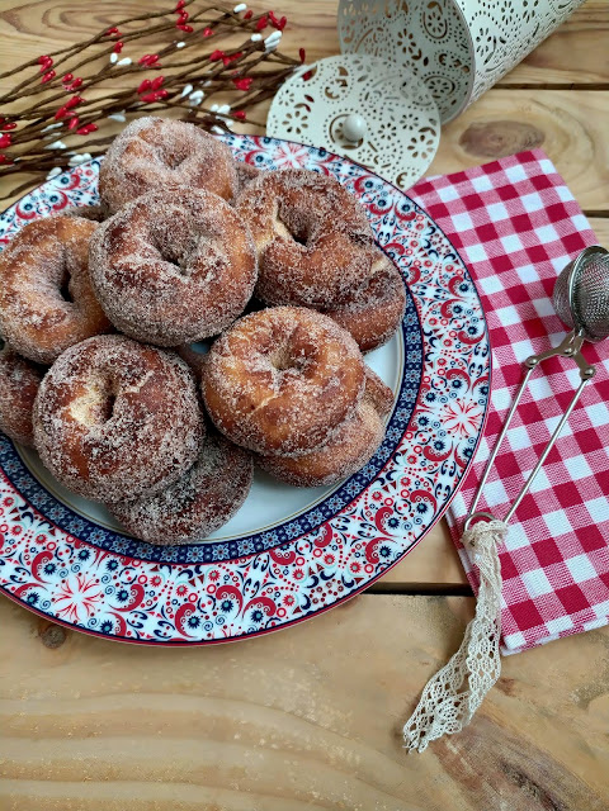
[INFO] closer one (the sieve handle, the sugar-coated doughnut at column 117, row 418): The sugar-coated doughnut
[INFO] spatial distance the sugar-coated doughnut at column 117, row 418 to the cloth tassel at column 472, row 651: 7.3 inches
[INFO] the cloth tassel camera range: 17.4 inches
